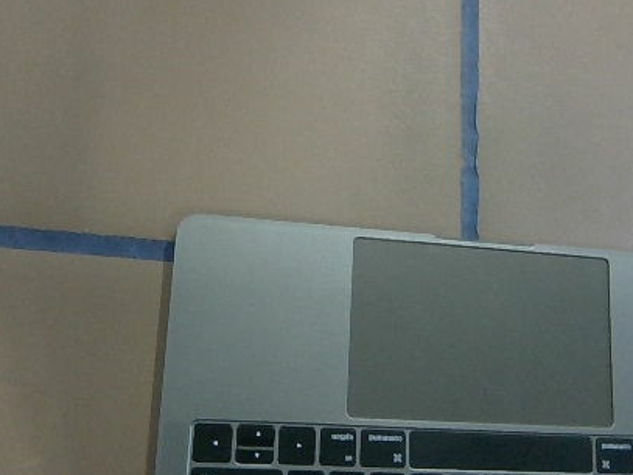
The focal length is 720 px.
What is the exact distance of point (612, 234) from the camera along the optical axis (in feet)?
1.279

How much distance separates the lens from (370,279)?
351 mm

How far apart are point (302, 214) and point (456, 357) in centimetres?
10.3

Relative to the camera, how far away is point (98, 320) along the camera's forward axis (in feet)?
1.089

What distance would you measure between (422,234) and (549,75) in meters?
0.123

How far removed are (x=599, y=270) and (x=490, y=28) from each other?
0.470ft

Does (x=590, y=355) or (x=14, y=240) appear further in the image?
(x=590, y=355)

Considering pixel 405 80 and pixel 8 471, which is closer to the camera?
pixel 8 471

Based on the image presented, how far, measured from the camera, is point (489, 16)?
39.9 centimetres

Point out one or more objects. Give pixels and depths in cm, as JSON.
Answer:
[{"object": "trackpad", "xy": [481, 330], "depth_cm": 35.7}]

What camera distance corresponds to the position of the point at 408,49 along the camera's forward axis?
1.267 feet

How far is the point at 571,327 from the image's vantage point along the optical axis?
367 millimetres

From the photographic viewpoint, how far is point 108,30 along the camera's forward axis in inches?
14.05

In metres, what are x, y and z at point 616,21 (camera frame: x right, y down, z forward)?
(0.173, -0.125, 0.415)

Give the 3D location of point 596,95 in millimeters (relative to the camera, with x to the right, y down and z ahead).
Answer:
(156, -79, 403)

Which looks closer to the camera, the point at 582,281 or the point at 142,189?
the point at 142,189

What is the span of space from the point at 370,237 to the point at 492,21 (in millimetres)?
146

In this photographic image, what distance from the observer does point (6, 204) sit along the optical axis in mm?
333
